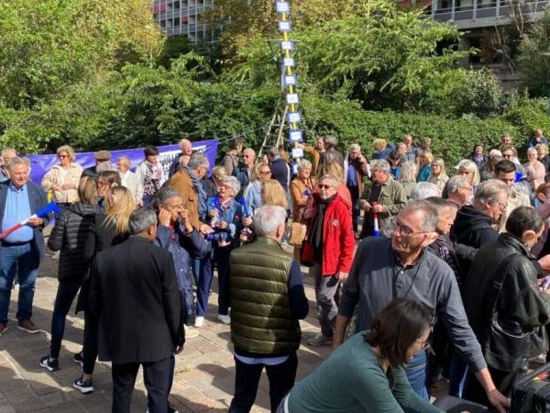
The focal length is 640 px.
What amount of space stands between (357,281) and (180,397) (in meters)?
2.20

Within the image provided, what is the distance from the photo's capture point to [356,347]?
2641mm

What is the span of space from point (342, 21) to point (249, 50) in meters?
3.31

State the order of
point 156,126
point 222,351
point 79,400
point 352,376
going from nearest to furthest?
point 352,376, point 79,400, point 222,351, point 156,126

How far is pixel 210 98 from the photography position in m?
16.4

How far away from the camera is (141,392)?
5.24m

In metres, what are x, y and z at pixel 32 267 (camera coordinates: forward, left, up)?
(6.44, 2.45, -0.62)

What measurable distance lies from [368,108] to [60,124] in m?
11.1

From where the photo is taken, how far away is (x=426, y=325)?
2630 mm

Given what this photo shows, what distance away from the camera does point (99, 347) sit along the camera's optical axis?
4066mm

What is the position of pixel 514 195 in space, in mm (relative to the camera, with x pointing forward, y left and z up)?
(6331, -2398, 115)

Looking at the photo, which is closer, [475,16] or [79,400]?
[79,400]

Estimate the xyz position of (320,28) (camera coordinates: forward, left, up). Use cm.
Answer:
(2197, -157, 614)

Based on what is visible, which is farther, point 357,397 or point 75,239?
point 75,239

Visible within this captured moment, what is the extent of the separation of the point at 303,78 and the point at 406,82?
3.58 metres

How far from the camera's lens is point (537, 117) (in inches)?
818

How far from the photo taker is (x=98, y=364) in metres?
5.76

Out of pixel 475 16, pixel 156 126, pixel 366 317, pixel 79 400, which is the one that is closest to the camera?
pixel 366 317

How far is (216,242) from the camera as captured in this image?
6.78m

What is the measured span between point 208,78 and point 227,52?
272 inches

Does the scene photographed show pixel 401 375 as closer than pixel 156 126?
Yes

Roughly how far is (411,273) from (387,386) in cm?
101

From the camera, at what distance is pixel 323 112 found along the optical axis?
1624 centimetres
